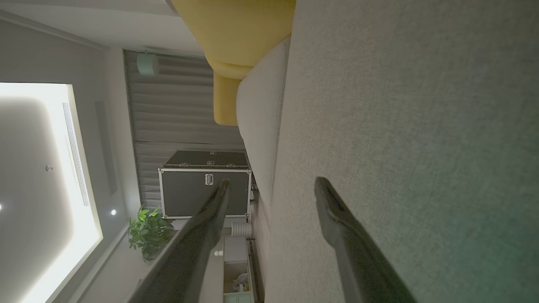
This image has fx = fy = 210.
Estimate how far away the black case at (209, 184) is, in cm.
265.4
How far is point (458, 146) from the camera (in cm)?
9.3
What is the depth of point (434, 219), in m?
0.104
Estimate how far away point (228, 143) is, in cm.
371.8
